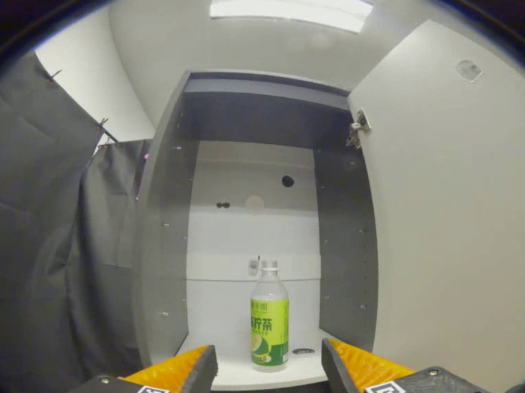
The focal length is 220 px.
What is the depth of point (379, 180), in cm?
32.5
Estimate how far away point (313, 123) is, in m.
0.475
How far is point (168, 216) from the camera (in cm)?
35.9
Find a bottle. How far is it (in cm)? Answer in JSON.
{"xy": [268, 294], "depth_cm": 33.2}
